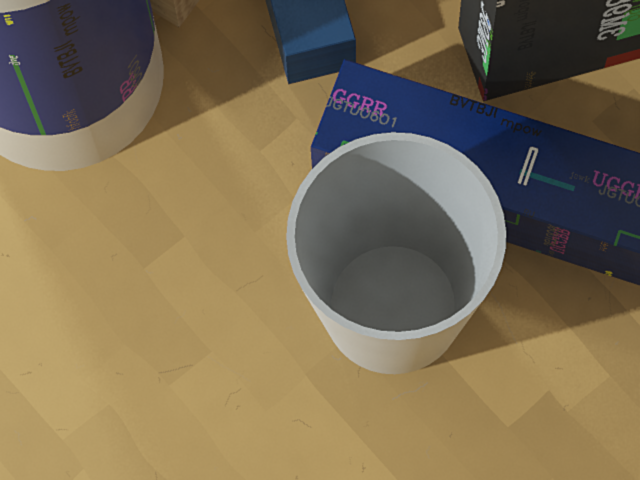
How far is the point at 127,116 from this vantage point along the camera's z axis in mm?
838

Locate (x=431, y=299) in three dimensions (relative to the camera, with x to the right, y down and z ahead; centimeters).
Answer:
(4.6, 2.4, 83.2)

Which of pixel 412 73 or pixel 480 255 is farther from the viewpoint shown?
pixel 412 73

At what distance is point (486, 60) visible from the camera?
828mm

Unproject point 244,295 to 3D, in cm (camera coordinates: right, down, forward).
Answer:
(-3.1, 2.3, 83.8)

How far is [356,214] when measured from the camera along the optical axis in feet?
2.645

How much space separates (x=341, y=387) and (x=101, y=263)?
0.113 metres

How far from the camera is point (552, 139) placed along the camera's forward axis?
2.680 feet

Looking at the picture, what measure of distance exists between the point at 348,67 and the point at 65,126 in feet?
0.385

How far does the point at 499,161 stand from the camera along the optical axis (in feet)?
2.672

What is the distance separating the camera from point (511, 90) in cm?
86.1

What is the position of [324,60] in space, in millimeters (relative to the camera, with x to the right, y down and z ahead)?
(2, -75, 854)

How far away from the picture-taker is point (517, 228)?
82.3 centimetres

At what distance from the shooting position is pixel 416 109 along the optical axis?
822 mm

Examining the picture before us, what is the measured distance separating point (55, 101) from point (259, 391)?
144mm

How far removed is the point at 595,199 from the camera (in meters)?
0.808

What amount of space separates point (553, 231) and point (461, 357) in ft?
0.211

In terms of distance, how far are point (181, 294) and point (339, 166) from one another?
0.110m

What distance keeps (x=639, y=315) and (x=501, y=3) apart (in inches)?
5.81
